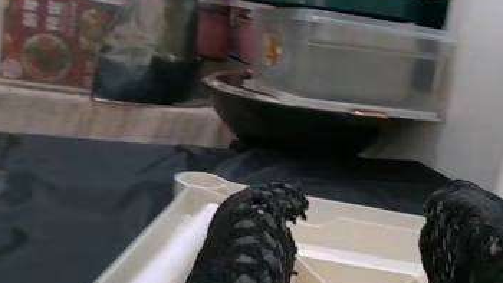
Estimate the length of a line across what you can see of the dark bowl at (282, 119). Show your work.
Actual size ≈ 25.2 cm
Edge pixels: (213, 97), (368, 146)
Size in pixels = √((368 − 213)² + (146 − 97)²) = 163 px
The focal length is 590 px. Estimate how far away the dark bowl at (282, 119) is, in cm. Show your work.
Depth = focal length × actual size ÷ size in pixels = 590 × 25.2 ÷ 163 = 91.2 cm
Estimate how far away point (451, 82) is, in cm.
91.5
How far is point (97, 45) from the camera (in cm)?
105.1
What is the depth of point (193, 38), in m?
1.145
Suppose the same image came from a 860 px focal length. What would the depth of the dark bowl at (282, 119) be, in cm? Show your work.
Depth = focal length × actual size ÷ size in pixels = 860 × 25.2 ÷ 163 = 133.0 cm
